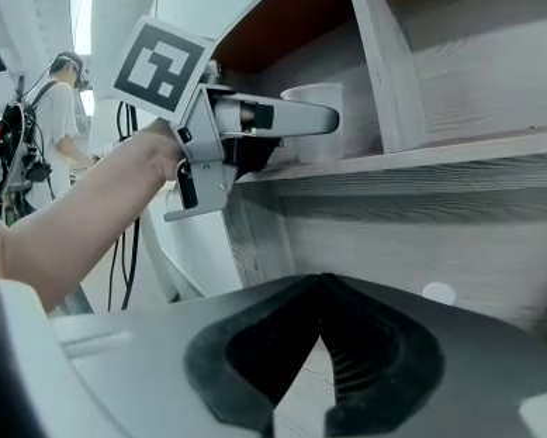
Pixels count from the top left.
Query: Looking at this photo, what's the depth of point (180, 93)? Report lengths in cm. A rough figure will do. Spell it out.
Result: Thirteen centimetres.
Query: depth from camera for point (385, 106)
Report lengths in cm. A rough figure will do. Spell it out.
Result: Twelve centimetres.
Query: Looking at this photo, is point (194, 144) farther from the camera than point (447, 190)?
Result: No.
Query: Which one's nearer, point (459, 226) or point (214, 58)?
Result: Point (459, 226).
